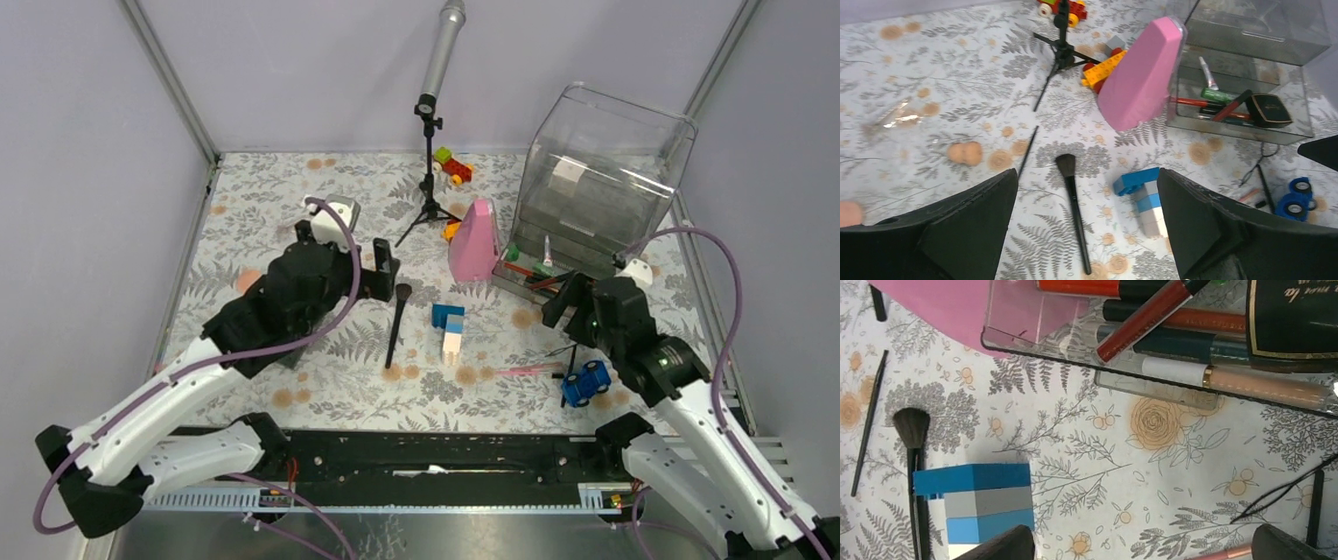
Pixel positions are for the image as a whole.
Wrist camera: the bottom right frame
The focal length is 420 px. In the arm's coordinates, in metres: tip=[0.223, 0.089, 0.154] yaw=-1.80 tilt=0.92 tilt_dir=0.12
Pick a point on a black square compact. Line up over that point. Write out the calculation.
Black square compact: at (1325, 305)
Spot straight below the gripper: (1235, 502)
Offset right in the image ≈ 0.059 m
Offset up in the image ≈ 0.097 m
Image right, in the arm's axes = (cos(yaw), sin(yaw)) = (cos(-1.80), sin(-1.80)) = (-0.227, -0.974)
Image up, in the arm's axes = (-sin(yaw), cos(yaw)) = (0.974, -0.227)
Move = offset right × image right + offset up × image up = 0.059 × (-0.227, -0.974) + 0.097 × (0.974, -0.227) = (0.081, -0.079) m
Target = tip + move = (0.223, 0.089) + (0.081, -0.079) = (0.304, 0.010) m
Distance to move = √(0.081² + (-0.079)²) = 0.113 m
Already lined up (within 0.02 m)? 0.113 ≥ 0.02, so no
